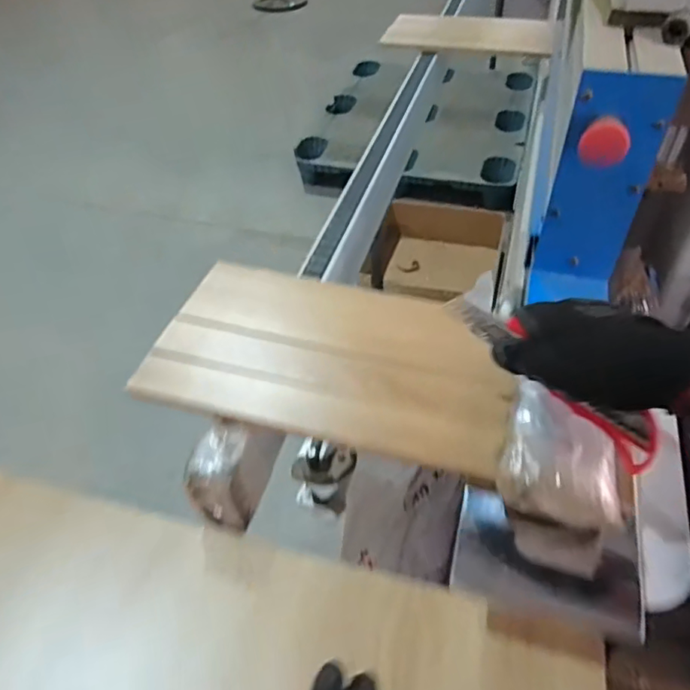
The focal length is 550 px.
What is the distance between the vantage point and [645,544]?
1.430ft

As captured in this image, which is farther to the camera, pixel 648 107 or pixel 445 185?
pixel 445 185

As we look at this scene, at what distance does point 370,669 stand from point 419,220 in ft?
5.669

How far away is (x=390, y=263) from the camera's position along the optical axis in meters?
1.964

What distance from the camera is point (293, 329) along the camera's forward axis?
23.39 inches

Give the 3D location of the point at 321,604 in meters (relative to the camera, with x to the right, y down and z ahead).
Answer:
(-0.020, 0.226, 0.480)

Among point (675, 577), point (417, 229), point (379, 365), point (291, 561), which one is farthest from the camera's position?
point (417, 229)

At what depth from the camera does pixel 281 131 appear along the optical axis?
249.4cm

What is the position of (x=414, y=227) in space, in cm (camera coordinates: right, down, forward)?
(25.2, -42.9, 200.8)

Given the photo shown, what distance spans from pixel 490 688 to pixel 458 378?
10.16 inches

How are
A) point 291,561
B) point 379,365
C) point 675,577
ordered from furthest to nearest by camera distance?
point 379,365 → point 291,561 → point 675,577

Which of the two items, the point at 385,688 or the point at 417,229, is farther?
the point at 417,229

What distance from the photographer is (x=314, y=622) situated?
0.470 meters

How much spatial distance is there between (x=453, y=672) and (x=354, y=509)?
289 mm

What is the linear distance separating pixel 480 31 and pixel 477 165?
101.0 cm

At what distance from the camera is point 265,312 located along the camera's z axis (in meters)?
0.606

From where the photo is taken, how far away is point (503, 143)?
2.254m

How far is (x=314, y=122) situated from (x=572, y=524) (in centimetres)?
238.0

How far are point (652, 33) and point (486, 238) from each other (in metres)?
1.532

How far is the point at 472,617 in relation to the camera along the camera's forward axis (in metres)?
0.468

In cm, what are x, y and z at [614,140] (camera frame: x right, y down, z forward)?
(22.6, -17.2, 46.1)

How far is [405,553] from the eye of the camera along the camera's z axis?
96.7 centimetres

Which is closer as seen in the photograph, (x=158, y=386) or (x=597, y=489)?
(x=597, y=489)
